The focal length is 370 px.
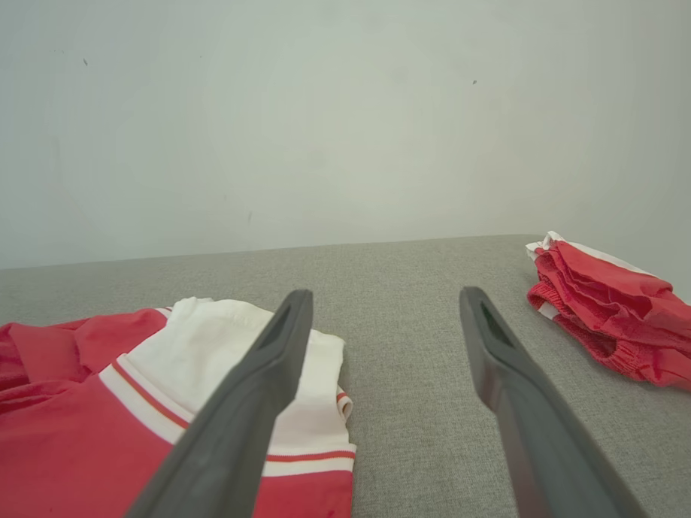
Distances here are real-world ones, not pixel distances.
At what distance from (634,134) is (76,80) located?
0.891m

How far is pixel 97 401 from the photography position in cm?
21.7

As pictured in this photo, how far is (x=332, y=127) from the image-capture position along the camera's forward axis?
24.00 inches

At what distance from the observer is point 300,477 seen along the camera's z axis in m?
0.187

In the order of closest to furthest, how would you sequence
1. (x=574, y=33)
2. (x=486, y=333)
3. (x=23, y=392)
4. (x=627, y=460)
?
(x=486, y=333) < (x=627, y=460) < (x=23, y=392) < (x=574, y=33)

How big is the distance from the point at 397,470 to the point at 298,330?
150 millimetres

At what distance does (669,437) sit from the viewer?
0.193 meters

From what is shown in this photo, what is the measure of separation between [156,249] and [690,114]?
3.191ft

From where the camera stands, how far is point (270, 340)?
9.2cm

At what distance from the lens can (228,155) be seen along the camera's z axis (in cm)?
62.8

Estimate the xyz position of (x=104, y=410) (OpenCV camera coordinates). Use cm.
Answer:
(-13.2, 8.3, 21.3)

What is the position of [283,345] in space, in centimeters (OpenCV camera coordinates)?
(-1.5, 2.0, 8.9)

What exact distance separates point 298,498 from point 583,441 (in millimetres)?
163

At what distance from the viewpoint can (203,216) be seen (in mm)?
666

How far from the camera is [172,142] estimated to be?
0.621 metres

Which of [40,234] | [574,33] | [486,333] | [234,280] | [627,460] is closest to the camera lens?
[486,333]

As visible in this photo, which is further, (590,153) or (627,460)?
(590,153)

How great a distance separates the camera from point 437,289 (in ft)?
1.180

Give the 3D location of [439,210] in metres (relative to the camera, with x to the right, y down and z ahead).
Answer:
(0.169, -0.088, 0.660)

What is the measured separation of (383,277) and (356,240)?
29.8 centimetres

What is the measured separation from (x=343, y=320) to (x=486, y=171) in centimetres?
44.8

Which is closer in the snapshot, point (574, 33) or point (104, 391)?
point (104, 391)

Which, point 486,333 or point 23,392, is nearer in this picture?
point 486,333
